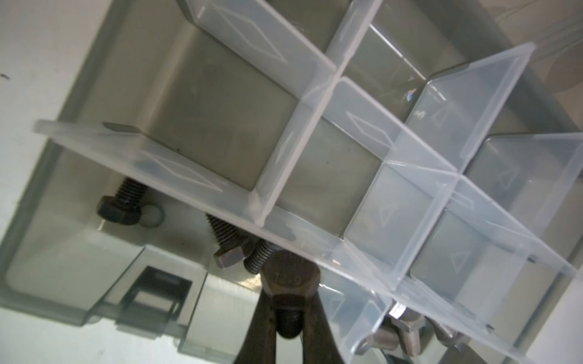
From the lens, point 488,62 is about 10.6 cm away.
Seen from the camera, the dull black hex-head bolt @ 289,277 lies at a depth of 8.2 cm.
Point 158,100 lies at roughly 10.9 cm from the camera.
The z-distance from the camera to point 279,174 is 7.8 cm.
Measured from the camera, point 208,229 is 12.9 cm away.
Seen from the camera, point 94,327 lies at a depth of 12.7 cm.
